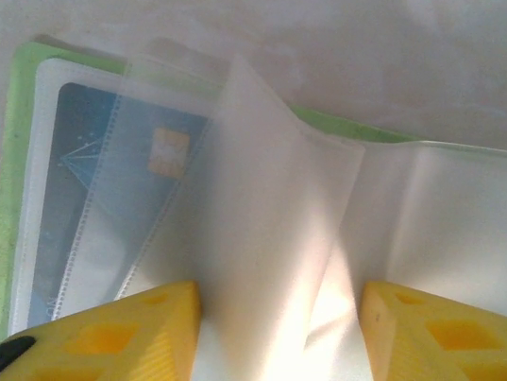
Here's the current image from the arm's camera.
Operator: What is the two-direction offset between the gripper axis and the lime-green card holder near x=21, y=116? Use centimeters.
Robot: 6.4 cm left, then 4.2 cm up.
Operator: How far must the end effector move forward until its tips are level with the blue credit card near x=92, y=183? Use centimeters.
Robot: 1.0 cm.
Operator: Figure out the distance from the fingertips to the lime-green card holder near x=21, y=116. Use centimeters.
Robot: 7.9 cm.
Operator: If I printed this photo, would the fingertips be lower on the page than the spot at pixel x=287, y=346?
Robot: No.
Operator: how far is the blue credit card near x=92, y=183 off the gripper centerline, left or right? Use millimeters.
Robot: 46 mm left.
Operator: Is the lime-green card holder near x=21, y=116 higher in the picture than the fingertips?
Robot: Yes.
